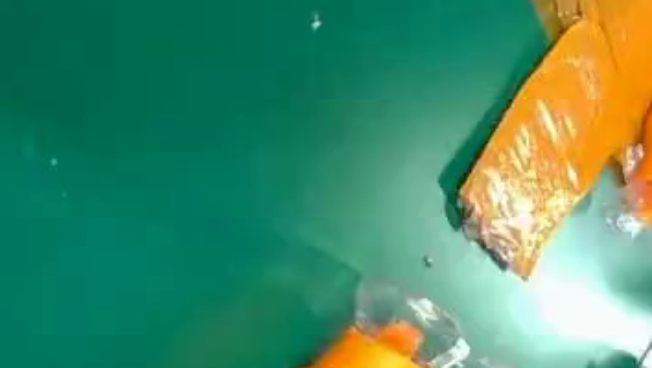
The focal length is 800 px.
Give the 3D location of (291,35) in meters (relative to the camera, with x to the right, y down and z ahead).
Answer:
(-0.013, -0.057, 0.324)

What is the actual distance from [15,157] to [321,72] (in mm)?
132

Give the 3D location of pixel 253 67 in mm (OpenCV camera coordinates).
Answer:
(-27, -44, 316)

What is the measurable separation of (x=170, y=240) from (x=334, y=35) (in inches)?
4.25

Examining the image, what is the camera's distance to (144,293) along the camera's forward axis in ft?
1.046

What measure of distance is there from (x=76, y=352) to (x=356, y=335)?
0.433 feet

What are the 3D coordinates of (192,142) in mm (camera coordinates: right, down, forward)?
(-50, -15, 309)

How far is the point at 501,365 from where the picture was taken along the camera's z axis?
568mm

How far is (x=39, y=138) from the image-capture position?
0.265m

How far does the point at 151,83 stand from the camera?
288 millimetres

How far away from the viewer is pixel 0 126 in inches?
10.06

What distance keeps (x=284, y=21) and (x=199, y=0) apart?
0.041m

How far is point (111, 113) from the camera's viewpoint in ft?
0.920

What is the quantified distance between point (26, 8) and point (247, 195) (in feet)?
0.393

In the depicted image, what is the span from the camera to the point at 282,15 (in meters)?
0.317

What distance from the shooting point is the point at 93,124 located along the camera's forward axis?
10.93 inches

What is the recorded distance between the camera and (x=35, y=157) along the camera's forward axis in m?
0.267
